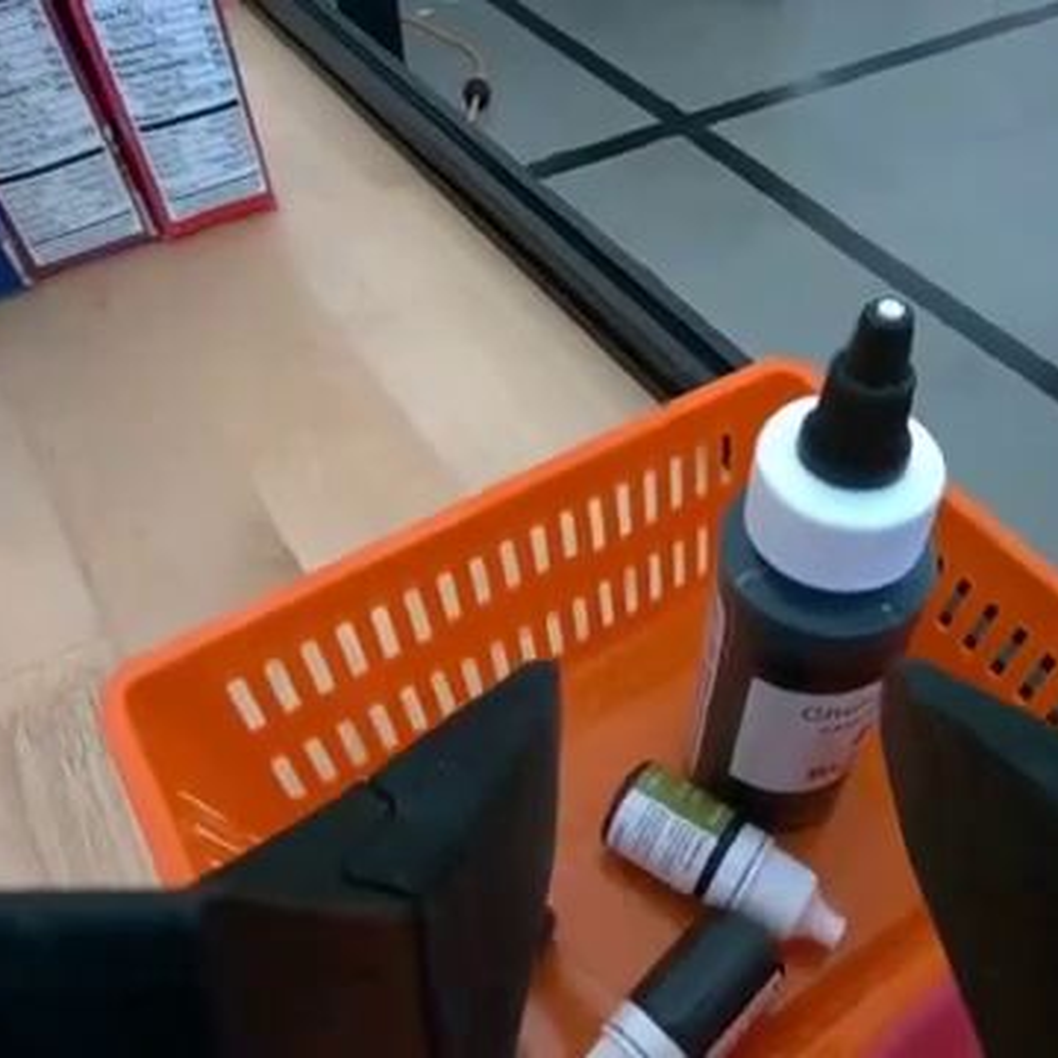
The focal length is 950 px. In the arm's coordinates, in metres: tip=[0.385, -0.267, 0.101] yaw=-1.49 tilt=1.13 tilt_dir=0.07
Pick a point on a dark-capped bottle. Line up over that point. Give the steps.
Dark-capped bottle: at (815, 636)
Spot straight below the gripper: (681, 954)
Gap right in the picture: about 0.017 m
Gap up in the picture: about 0.024 m
Picture right, in the arm's axes = (cos(yaw), sin(yaw)) = (cos(-1.49), sin(-1.49)) = (0.081, -0.997)
Picture up, in the arm's axes = (-sin(yaw), cos(yaw)) = (0.997, 0.081)
Move = gap right * picture right + gap up * picture up = 0.017 * (0.081, -0.997) + 0.024 * (0.997, 0.081) = (0.025, -0.015) m
Target = tip + move = (0.385, -0.267) + (0.025, -0.015) = (0.410, -0.282) m
Length of the move = sqrt(0.025^2 + (-0.015)^2) = 0.029 m
Lined up before moving (within 0.02 m)? 0.029 >= 0.02, so no
